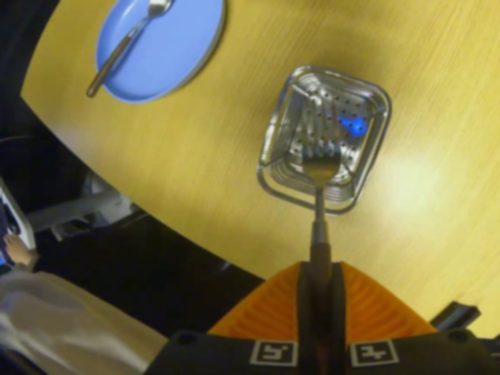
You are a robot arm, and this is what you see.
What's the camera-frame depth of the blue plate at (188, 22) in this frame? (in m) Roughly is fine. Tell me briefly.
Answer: 0.29 meters or so.
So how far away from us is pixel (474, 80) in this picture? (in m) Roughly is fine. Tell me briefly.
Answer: Somewhere near 0.20 meters.
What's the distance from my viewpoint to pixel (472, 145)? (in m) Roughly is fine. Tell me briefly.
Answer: About 0.22 meters from the camera.
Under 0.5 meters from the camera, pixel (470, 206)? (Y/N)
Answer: Y.
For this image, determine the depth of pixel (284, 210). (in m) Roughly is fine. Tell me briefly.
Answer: The camera is 0.31 meters from pixel (284, 210).
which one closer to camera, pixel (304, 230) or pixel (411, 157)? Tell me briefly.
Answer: Should be pixel (411, 157).
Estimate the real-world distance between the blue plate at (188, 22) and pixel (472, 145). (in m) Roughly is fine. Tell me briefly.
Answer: About 0.37 meters.
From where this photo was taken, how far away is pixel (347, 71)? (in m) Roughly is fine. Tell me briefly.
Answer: About 0.25 meters.
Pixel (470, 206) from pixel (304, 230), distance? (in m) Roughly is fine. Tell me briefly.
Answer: Roughly 0.19 meters in a straight line.
